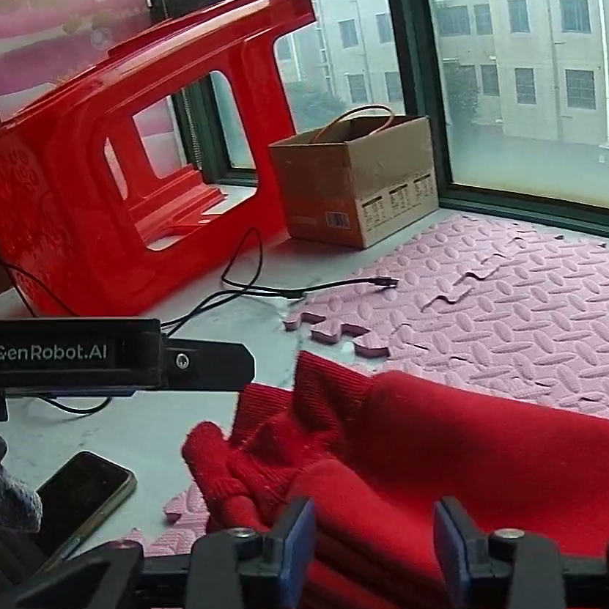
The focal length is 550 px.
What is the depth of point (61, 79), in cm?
83.0
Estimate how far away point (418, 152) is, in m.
0.703
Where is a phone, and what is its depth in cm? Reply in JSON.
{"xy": [89, 486], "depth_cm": 36.2}
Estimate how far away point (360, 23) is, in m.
0.707
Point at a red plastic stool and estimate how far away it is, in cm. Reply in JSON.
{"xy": [69, 195], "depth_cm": 49.9}
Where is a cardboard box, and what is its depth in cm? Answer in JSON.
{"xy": [355, 182], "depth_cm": 63.3}
